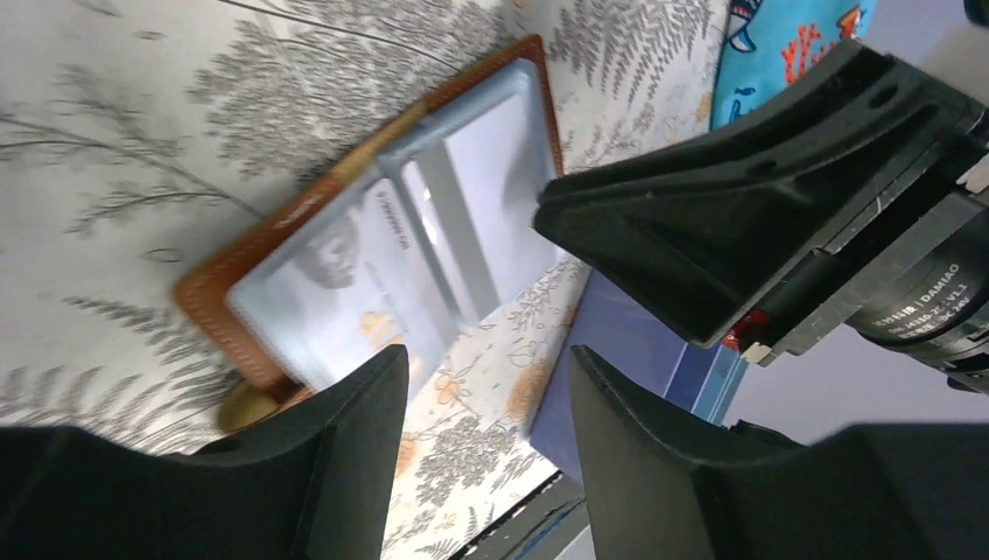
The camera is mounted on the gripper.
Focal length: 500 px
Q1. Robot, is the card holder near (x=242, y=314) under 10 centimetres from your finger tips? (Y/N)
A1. Y

